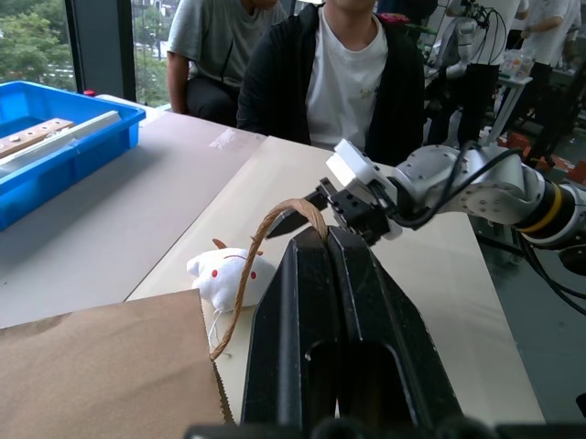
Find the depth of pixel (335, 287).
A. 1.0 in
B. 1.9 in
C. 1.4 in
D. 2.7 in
D. 2.7 in

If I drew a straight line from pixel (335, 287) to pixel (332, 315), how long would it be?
0.3 in

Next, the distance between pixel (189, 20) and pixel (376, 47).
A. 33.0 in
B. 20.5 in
A. 33.0 in

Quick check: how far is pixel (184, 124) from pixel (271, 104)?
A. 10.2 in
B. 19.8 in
A. 10.2 in

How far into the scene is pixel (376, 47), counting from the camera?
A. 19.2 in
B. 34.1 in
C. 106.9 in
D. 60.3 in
B. 34.1 in

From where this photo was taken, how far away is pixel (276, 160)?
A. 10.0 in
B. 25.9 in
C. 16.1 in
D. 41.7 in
B. 25.9 in

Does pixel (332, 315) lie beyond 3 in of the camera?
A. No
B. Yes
A. No

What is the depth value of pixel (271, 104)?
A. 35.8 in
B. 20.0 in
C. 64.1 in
A. 35.8 in

